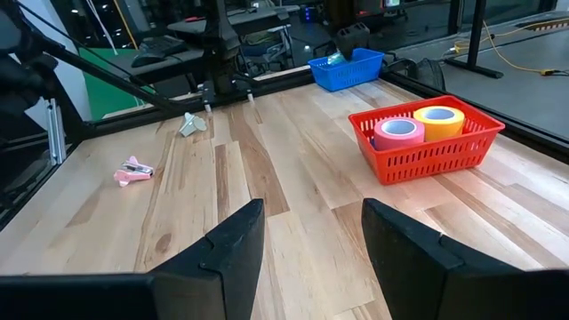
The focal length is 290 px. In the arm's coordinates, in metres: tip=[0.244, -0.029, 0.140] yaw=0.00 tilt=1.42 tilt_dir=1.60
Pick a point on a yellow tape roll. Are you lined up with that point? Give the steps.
Yellow tape roll: at (439, 121)
Going straight down, the gripper lands: below the image
Offset right in the image ~ 0.160 m
Offset up in the image ~ 0.247 m
Image right, in the arm's axes = (cos(yaw), sin(yaw)) = (cos(0.00), sin(0.00)) = (1.000, 0.000)
Image up, in the arm's axes = (-sin(yaw), cos(yaw)) = (0.000, 1.000)
Move = offset right * image right + offset up * image up = 0.160 * (1.000, 0.000) + 0.247 * (0.000, 1.000) = (0.160, 0.247) m
Target = tip + move = (0.244, -0.029) + (0.160, 0.247) = (0.404, 0.218) m
Distance to move = sqrt(0.160**2 + 0.247**2) = 0.294 m
Lined up (within 0.02 m)? 0.294 >= 0.02, so no
